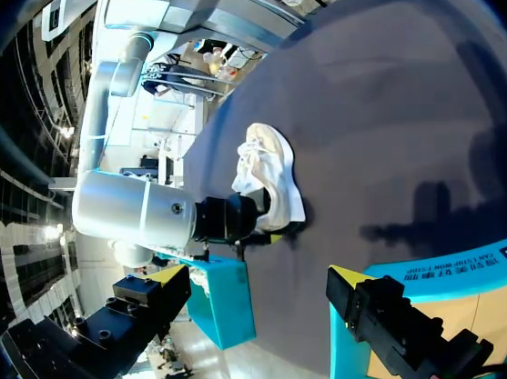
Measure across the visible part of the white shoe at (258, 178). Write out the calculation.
Physical size ≈ 13.6 cm
Edge pixels: (233, 183), (292, 172)
Size in the image = sqrt((292 - 233)^2 + (183 - 172)^2) = 60 px
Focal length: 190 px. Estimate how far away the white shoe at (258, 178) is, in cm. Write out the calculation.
Depth = focal length * physical size / size in the image = 190 * 13.6 / 60 = 43.1 cm
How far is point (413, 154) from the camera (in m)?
0.228
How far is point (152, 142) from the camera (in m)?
4.150
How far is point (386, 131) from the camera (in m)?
0.265
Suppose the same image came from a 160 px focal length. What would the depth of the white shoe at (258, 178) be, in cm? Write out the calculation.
Depth = focal length * physical size / size in the image = 160 * 13.6 / 60 = 36.3 cm
